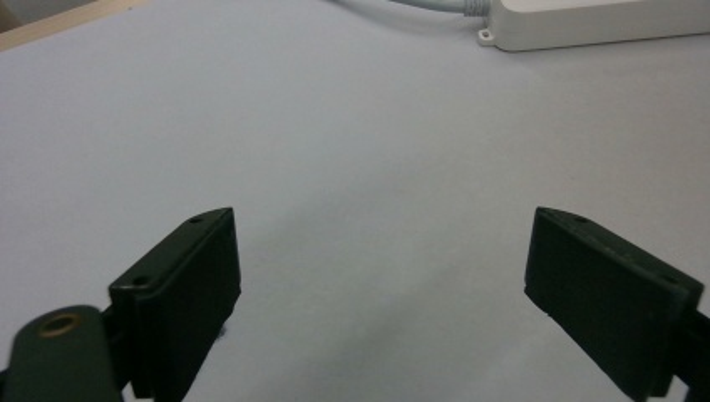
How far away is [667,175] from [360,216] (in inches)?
6.11

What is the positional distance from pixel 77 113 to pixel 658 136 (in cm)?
36.3

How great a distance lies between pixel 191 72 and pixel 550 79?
24.8 centimetres

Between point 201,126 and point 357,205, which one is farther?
point 201,126

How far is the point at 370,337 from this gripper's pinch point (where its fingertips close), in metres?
0.061

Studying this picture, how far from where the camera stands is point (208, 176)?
20.8 centimetres

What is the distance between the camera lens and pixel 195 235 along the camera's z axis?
8.1 cm

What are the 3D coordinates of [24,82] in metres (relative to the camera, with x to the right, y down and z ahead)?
(-0.254, -0.091, 0.277)

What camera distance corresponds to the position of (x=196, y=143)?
0.736 feet

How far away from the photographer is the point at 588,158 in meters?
0.192

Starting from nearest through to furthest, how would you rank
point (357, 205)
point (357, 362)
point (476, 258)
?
1. point (357, 362)
2. point (476, 258)
3. point (357, 205)

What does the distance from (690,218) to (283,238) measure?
0.627ft

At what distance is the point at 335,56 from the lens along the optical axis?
264 millimetres

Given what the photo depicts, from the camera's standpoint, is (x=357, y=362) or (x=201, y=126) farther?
(x=201, y=126)

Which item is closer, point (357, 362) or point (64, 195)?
point (357, 362)

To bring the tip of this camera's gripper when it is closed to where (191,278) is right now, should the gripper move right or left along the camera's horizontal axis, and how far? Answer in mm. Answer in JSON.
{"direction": "left", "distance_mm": 43}

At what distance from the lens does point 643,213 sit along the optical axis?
0.559ft

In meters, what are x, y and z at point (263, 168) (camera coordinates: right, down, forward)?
(-0.052, -0.019, 0.208)

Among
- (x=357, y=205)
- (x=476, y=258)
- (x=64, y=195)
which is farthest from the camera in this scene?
(x=64, y=195)

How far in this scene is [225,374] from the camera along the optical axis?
0.147m

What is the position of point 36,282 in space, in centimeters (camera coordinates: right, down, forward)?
(-15.8, 4.0, 17.9)

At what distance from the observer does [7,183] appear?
0.717 ft

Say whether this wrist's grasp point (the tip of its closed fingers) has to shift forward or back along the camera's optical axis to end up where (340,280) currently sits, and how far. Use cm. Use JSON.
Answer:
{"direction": "forward", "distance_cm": 5.2}

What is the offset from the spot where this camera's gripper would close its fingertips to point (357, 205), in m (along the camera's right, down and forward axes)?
(-0.008, -0.005, 0.075)

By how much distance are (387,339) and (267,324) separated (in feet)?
0.171

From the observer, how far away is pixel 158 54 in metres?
0.285
